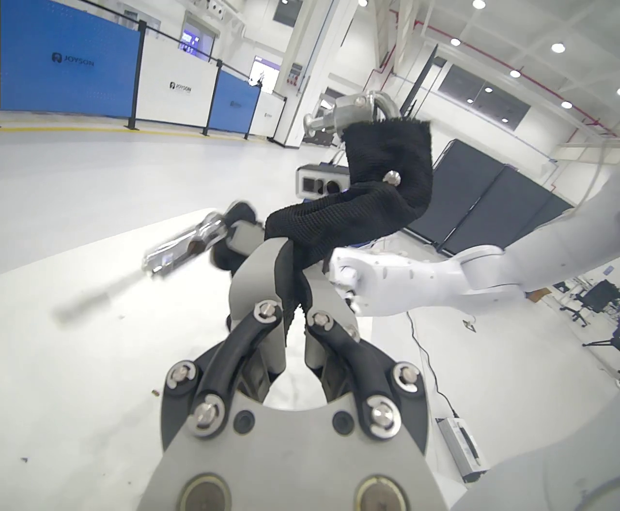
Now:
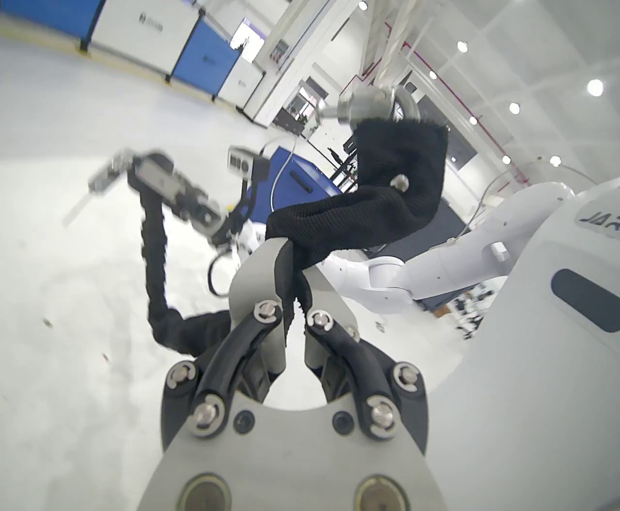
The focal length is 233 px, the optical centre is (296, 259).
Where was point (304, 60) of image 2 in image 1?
[320, 74]
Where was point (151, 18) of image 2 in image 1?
[180, 84]
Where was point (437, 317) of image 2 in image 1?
[534, 301]
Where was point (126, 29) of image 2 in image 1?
[161, 99]
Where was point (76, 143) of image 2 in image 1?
[144, 209]
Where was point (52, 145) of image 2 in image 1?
[125, 215]
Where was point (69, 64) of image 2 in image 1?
[122, 143]
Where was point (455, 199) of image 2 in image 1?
[520, 163]
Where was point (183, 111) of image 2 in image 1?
[223, 156]
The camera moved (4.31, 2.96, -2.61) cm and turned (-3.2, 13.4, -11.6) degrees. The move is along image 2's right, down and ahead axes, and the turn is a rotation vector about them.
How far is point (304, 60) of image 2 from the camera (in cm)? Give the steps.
Same point in image 1: (320, 74)
Lens distortion: too large to triangulate
Depth ≈ 516.8 cm
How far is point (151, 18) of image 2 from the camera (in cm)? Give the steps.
Same point in image 1: (180, 84)
Lens distortion: too large to triangulate
Depth ≈ 266.4 cm
